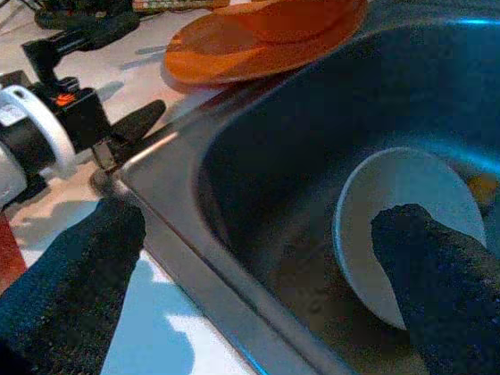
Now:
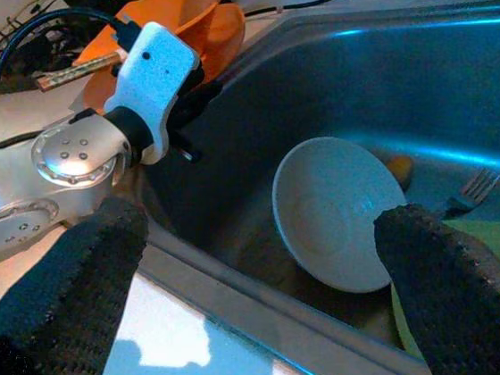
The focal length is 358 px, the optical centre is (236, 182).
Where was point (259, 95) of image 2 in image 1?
[338, 81]
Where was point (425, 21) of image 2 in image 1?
out of view
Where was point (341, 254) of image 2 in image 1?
hidden
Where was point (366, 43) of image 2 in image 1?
[481, 39]
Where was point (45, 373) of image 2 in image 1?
on the gripper
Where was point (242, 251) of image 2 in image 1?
[288, 247]
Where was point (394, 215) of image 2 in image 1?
on the gripper
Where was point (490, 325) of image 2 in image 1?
on the gripper
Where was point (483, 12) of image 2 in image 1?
out of view
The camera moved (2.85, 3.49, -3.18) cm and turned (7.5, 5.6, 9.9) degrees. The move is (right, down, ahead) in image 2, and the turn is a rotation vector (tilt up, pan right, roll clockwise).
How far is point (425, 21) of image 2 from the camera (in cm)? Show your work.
In image 1: out of view, so can't triangulate
Depth: about 37.7 cm
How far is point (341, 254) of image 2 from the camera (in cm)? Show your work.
In image 1: hidden, so can't triangulate
Depth: about 34.4 cm
